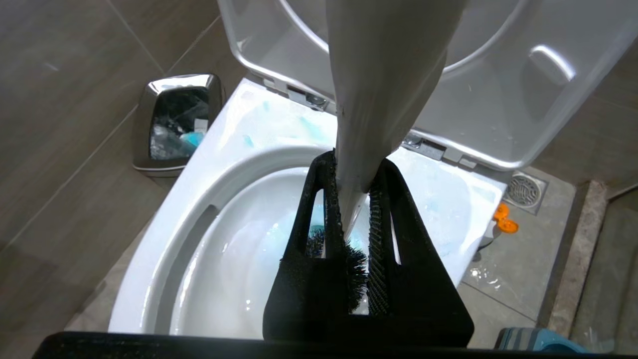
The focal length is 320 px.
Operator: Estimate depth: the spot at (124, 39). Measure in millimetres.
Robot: 608 millimetres
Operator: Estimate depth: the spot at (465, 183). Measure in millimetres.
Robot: 408 millimetres
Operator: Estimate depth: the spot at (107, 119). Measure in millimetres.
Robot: 650 millimetres
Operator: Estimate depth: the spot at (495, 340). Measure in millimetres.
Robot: 693 millimetres
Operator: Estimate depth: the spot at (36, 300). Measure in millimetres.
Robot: 687 millimetres
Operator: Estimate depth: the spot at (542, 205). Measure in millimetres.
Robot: 800 millimetres
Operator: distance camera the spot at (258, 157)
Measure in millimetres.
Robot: 458 millimetres
